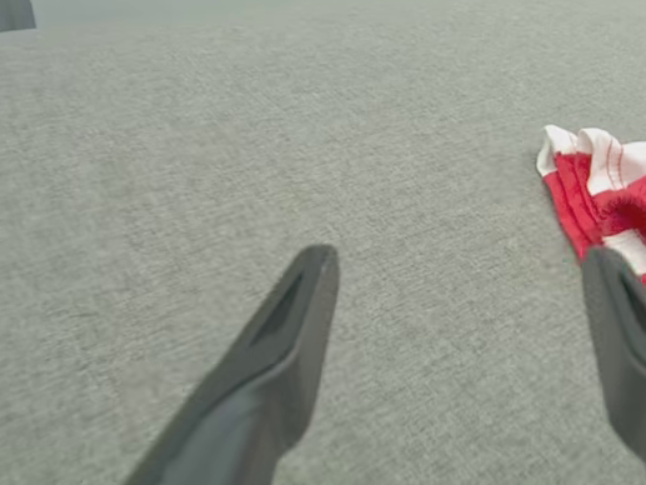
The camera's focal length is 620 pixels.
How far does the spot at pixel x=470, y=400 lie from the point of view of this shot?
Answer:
Looks like 6.3 in.
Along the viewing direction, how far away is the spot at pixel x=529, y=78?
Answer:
Maybe 12.3 in.
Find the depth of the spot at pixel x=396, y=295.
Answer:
That's 7.3 in.
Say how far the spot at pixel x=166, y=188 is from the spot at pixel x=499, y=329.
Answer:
4.7 in
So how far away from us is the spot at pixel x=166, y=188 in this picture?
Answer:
I'd estimate 8.6 in.
